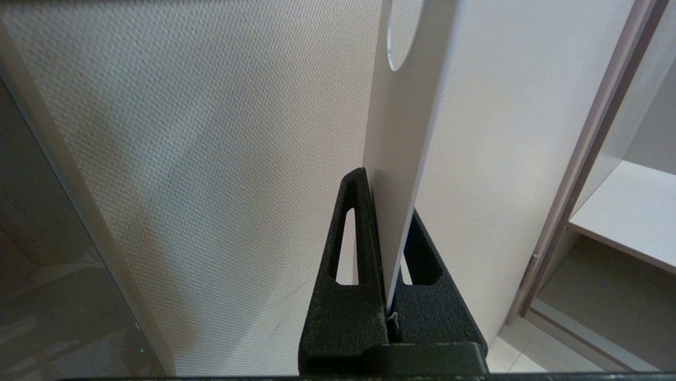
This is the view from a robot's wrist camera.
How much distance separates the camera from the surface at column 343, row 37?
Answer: Approximately 20.1 cm.
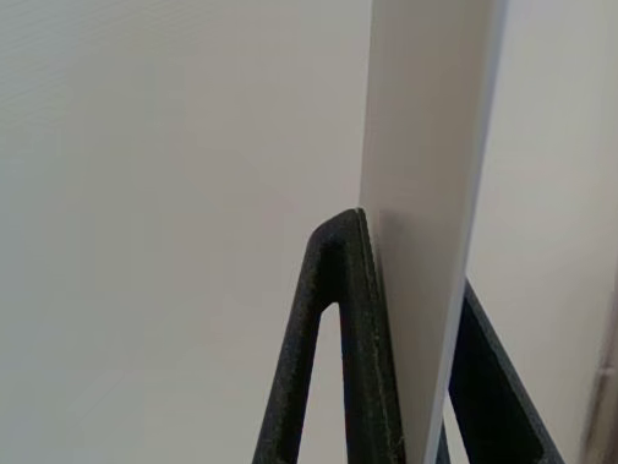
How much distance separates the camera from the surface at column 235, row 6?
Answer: Approximately 29.6 cm.
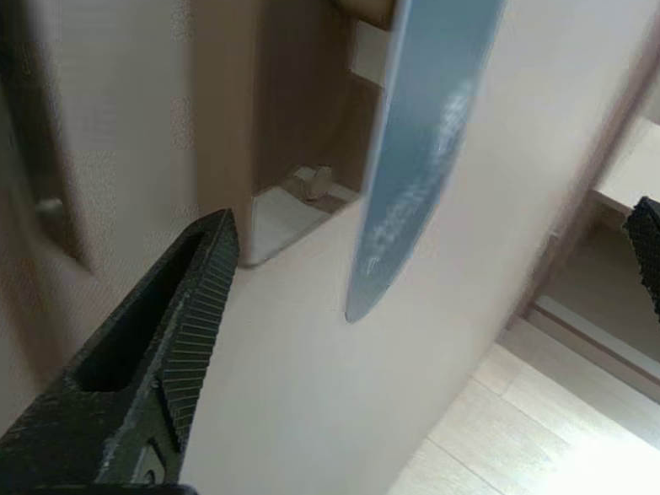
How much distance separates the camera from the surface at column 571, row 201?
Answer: Approximately 104.8 cm.
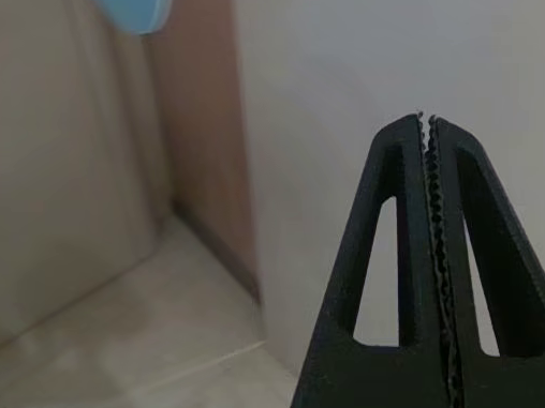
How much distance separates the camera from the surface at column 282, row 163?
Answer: Approximately 72.0 cm.
